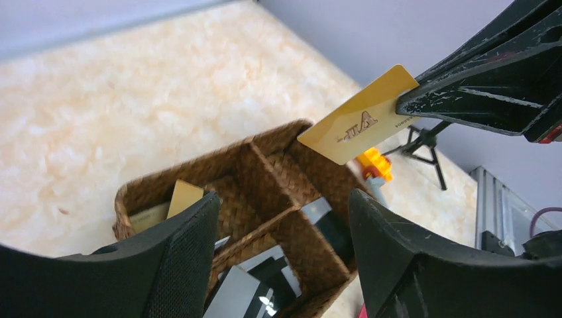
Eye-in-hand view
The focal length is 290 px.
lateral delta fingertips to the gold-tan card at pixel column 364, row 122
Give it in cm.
Right: 5.5 centimeters.
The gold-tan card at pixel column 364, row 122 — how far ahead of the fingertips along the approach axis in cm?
6.7 centimeters.
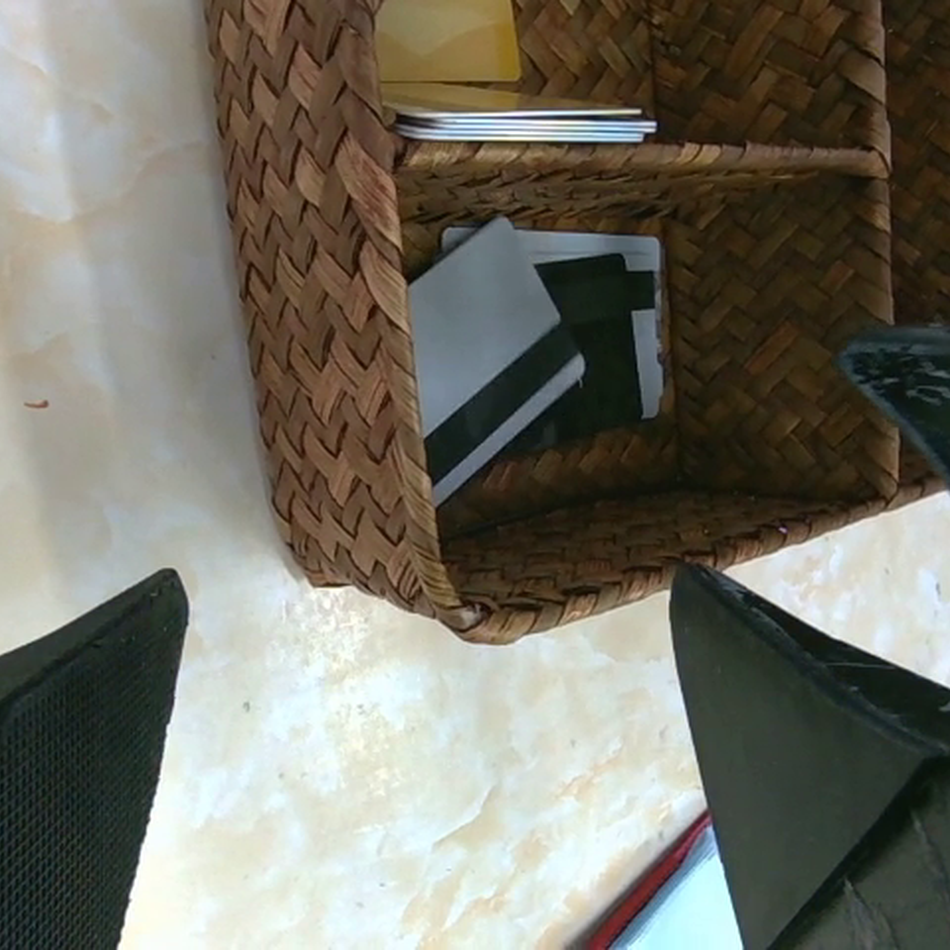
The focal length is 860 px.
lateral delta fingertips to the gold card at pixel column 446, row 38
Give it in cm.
Right: 0.3 centimeters.
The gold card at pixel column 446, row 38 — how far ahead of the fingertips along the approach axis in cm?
16.4 centimeters.
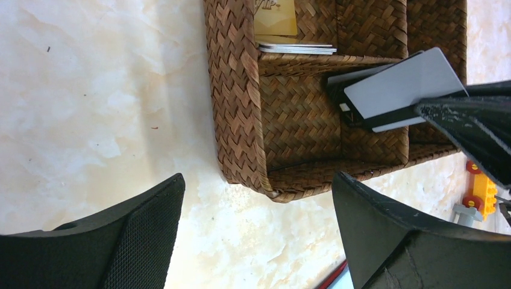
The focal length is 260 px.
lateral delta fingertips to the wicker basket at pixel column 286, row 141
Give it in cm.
Right: 2.7 centimeters.
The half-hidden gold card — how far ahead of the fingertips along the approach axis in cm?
16.8 centimeters.
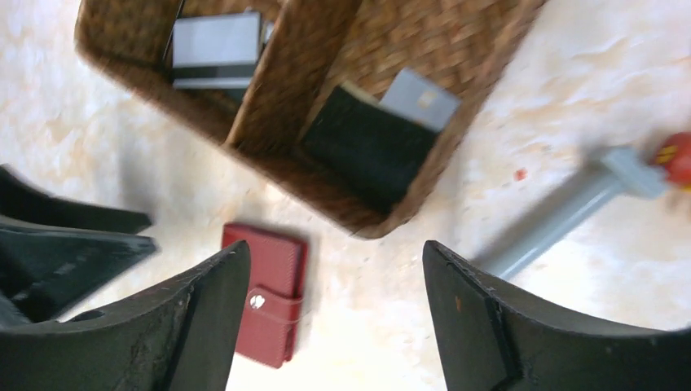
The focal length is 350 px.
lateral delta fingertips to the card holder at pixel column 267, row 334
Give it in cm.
Left: 5.9 centimeters.
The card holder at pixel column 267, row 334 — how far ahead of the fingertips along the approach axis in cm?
1.8 centimeters.
